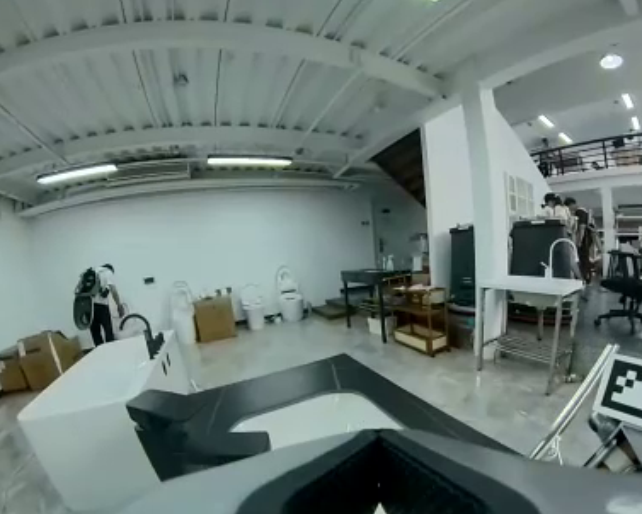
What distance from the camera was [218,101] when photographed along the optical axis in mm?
2840

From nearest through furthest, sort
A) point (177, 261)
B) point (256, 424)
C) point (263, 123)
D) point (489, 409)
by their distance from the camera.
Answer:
point (256, 424)
point (489, 409)
point (263, 123)
point (177, 261)

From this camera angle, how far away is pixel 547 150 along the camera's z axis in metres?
6.009

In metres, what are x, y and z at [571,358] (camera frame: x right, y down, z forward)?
(2.035, 0.759, 1.386)

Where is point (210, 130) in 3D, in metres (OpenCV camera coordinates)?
(-1.497, -1.709, 3.366)

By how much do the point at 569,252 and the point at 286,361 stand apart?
3120 millimetres

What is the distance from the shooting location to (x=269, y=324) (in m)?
4.680

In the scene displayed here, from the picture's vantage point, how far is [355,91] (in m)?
2.852

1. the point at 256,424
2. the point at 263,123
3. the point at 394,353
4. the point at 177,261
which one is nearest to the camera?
the point at 256,424

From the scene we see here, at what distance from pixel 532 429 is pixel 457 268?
2.090 meters

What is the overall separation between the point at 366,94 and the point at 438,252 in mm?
2129

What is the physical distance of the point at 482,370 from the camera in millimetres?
1830

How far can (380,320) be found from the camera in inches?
116.07

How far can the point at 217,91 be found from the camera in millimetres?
2646

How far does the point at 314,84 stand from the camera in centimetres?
270.8

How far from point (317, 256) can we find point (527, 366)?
434.9 cm

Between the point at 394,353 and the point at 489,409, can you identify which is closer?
the point at 489,409

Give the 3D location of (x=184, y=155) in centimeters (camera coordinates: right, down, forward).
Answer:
(-219.9, -166.0, 404.5)

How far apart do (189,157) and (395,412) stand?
4.749m

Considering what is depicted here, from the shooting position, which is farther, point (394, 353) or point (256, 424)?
point (394, 353)

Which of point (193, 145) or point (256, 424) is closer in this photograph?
point (256, 424)

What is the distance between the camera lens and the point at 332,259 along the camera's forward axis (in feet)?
18.439

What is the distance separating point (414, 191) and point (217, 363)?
4.272m
